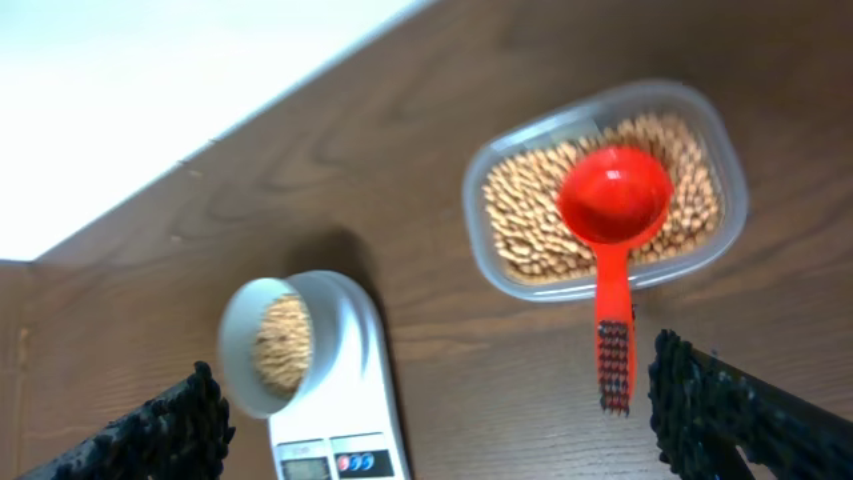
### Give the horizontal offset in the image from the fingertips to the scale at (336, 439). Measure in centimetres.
That's 8.2 cm to the left.

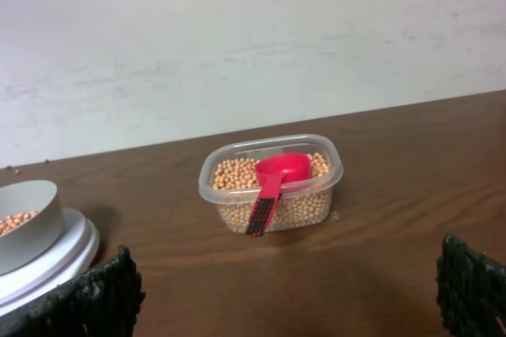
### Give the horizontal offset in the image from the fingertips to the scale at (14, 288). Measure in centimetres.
That's 25.0 cm to the left.

